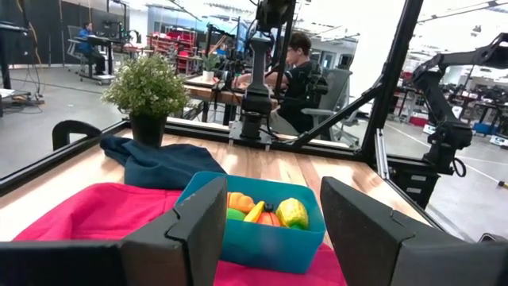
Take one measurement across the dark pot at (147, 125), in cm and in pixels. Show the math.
Actual size ≈ 6.9 cm
Edges: (133, 130), (163, 131)
Size in the image = sqrt((163 - 133)^2 + (131 - 130)^2) = 30 px
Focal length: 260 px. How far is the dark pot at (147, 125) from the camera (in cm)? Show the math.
Distance from the camera = focal length * actual size / size in the image = 260 * 6.9 / 30 = 59.8 cm
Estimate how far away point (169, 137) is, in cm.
74.8
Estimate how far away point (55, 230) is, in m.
0.29
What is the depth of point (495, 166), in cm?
411.8
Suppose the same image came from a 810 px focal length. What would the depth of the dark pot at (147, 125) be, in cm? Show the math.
Distance from the camera = focal length * actual size / size in the image = 810 * 6.9 / 30 = 186.3 cm
